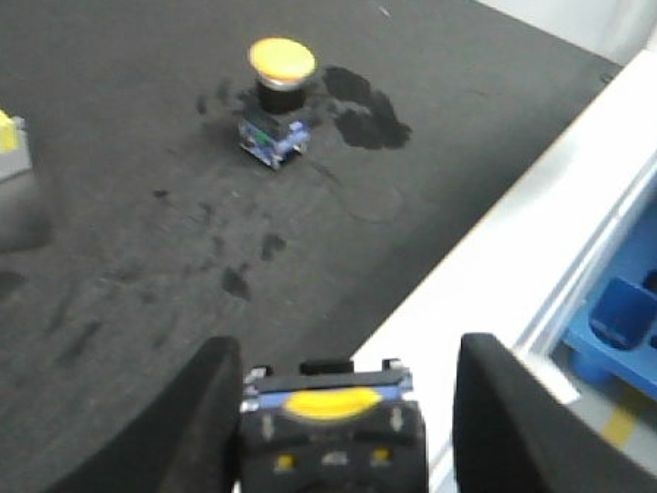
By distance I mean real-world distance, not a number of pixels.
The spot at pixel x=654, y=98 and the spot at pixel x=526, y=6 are 16.4 centimetres apart.
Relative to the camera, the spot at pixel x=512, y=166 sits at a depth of 50.6 centimetres.
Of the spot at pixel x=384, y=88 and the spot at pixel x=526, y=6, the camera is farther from the spot at pixel x=526, y=6.
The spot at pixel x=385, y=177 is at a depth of 47.8 centimetres.
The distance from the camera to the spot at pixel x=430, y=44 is 60.8 centimetres.
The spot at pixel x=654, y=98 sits 55.4 centimetres from the camera.
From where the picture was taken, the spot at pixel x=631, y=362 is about 118.2 centimetres away.
